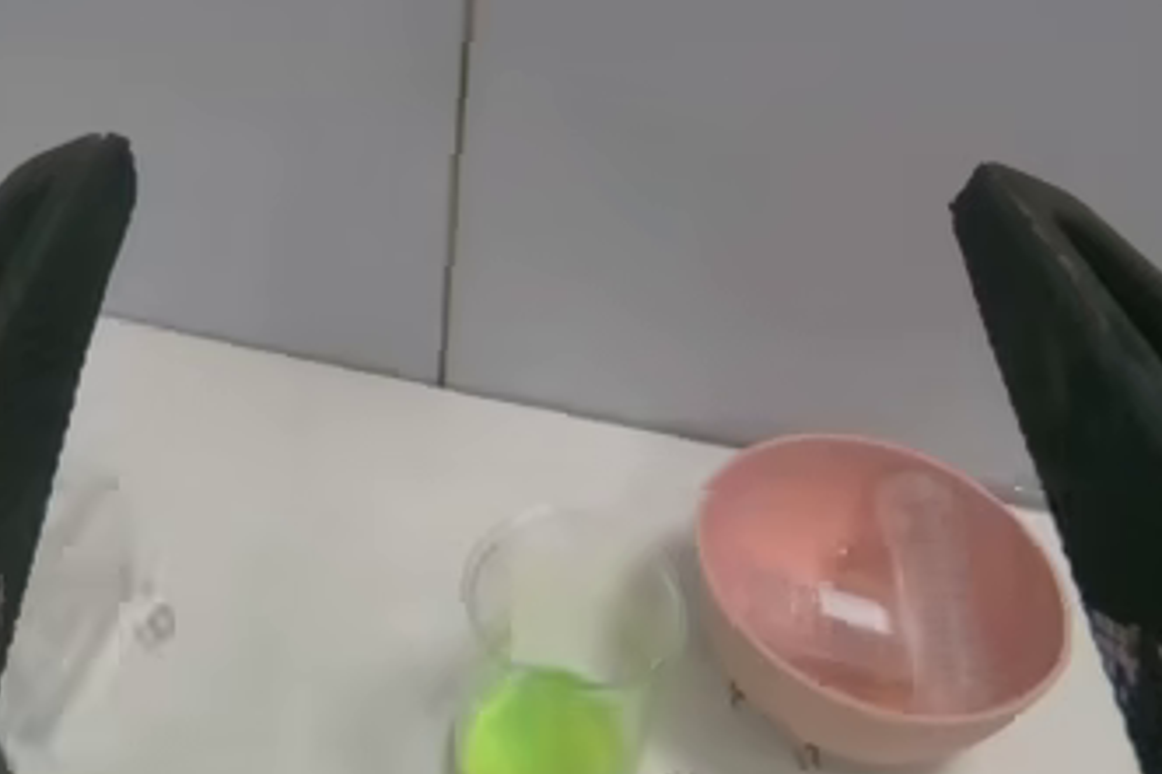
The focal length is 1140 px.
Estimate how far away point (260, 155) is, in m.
0.60
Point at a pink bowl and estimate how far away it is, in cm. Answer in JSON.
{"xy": [785, 516], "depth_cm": 52.4}
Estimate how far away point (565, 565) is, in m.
0.55
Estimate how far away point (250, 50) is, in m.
0.56
